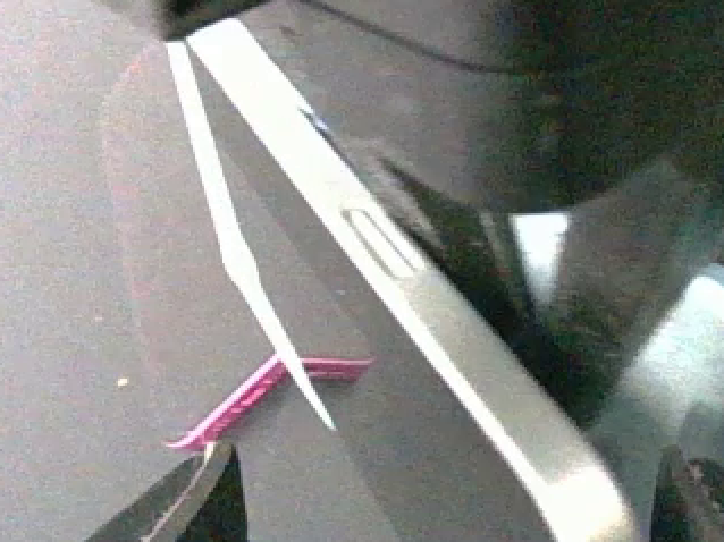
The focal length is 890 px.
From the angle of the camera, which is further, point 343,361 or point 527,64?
point 343,361

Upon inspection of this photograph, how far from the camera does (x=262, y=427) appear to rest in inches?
9.43

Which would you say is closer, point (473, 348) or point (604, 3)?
point (604, 3)

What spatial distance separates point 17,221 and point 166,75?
0.109 m

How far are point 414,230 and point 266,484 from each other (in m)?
0.135

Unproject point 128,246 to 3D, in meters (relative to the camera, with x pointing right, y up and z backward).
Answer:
(-0.078, 0.009, -0.307)

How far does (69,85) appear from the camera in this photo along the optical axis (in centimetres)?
38.9

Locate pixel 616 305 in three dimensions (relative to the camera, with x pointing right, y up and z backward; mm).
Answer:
(26, -3, -90)

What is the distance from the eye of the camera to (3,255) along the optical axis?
38.9 centimetres

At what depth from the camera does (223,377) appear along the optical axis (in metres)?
0.252

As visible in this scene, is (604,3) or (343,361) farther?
(343,361)

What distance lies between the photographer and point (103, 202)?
0.337 m

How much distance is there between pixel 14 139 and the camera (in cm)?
41.6

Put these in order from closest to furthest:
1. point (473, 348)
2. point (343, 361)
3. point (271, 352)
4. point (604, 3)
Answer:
point (604, 3) < point (473, 348) < point (343, 361) < point (271, 352)

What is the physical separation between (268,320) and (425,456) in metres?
0.067

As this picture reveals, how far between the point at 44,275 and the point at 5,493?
0.264 feet

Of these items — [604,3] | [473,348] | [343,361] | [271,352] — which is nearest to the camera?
[604,3]

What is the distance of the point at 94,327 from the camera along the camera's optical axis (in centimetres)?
31.7

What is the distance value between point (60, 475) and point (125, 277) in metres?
0.067

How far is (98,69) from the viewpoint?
0.373 metres

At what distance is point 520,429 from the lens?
0.094 metres

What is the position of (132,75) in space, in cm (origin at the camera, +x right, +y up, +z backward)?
(-8.8, 7.5, -34.7)
